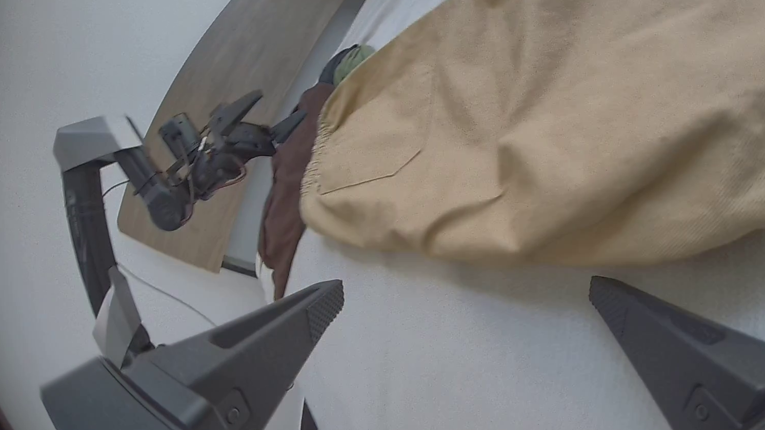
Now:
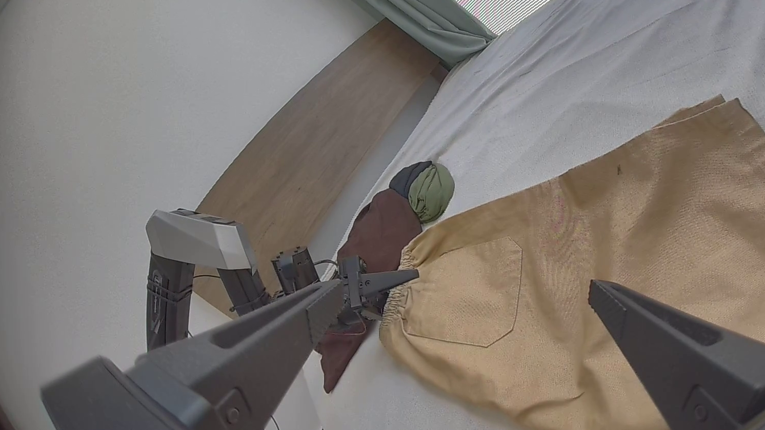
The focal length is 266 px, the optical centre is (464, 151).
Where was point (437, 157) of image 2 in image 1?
[364, 41]
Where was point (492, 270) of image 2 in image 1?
[404, 102]
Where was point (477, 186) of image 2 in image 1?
hidden
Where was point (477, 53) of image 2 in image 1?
out of view
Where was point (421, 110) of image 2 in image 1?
[355, 16]
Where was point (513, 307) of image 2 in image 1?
[424, 128]
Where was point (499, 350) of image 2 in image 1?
[405, 173]
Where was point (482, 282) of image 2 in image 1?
[393, 116]
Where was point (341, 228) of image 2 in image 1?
hidden
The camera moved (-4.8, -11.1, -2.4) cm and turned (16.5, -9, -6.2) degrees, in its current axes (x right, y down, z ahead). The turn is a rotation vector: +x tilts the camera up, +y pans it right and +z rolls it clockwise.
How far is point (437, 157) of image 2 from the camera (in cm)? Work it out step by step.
Same point in image 1: (364, 41)
Lens distortion: too large to triangulate
Depth by eye ≈ 68.6 cm
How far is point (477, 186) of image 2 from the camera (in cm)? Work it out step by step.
Same point in image 1: hidden, so can't triangulate
Depth by eye ≈ 45.9 cm
